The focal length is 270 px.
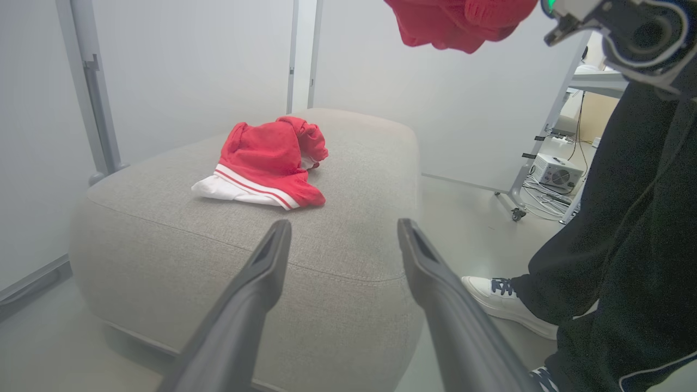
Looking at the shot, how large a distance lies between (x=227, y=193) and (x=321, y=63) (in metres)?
1.117

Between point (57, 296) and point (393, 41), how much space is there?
1387 millimetres

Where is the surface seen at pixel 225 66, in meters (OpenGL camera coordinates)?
(-0.446, 0.448, -0.969)

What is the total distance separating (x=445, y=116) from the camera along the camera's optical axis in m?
1.273

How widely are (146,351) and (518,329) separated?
0.862 metres

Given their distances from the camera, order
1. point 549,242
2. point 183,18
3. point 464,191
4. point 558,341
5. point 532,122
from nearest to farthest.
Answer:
1. point 558,341
2. point 549,242
3. point 183,18
4. point 532,122
5. point 464,191

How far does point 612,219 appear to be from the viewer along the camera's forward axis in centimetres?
45.3

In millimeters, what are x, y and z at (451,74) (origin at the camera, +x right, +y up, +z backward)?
(469, 514, -1191)

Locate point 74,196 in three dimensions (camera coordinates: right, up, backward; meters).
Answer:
(-0.636, -0.020, -0.594)

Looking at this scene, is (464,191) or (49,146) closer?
(49,146)

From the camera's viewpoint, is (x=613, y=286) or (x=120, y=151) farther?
(x=120, y=151)

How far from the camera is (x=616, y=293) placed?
38.5 centimetres

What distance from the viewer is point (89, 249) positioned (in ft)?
1.178

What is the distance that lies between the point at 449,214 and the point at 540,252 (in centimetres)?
59.3

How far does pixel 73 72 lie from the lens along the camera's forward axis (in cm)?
52.8

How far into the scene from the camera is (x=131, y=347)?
0.491 metres

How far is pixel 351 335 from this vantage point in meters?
0.307

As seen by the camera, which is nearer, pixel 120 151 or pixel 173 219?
pixel 173 219

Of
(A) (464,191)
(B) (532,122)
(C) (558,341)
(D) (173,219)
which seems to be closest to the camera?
(D) (173,219)

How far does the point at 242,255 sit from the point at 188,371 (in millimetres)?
294

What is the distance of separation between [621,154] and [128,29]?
1050 mm

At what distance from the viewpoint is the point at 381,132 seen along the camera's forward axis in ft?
2.840

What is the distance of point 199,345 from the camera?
2.15 inches
